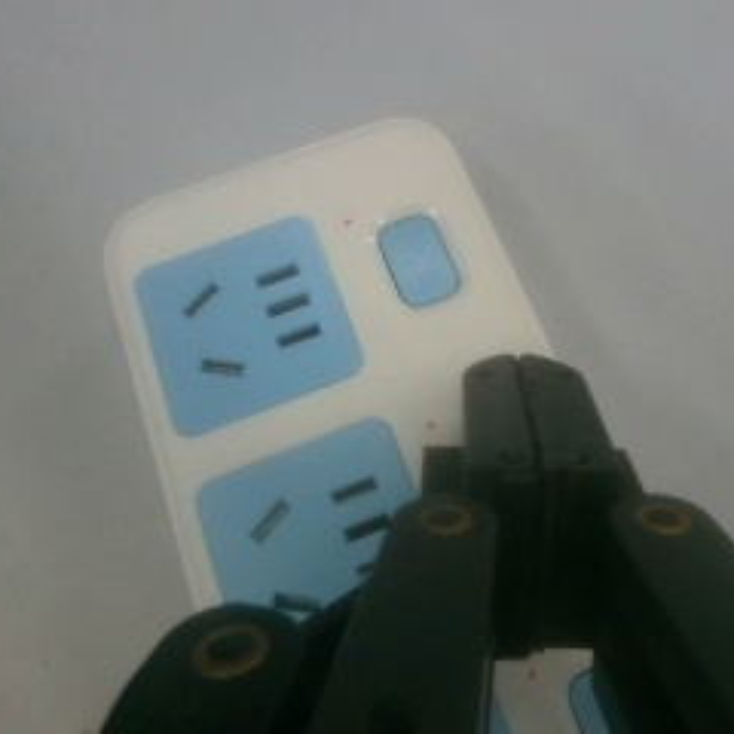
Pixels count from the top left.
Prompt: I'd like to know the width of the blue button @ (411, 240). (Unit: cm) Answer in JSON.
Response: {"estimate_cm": 1.0}

